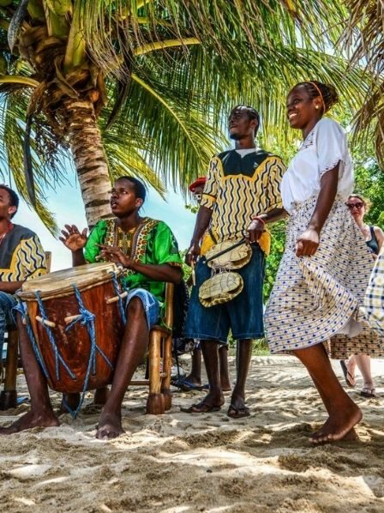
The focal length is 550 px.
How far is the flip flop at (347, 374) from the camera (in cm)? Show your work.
Edges: (345, 359), (352, 387)
Physical span ≈ 26.5 cm
Span in pixels = √((352 − 345)² + (387 − 359)²) = 29 px
Distance = focal length × physical span ÷ span in pixels = 550 × 26.5 ÷ 29 = 502.6 cm
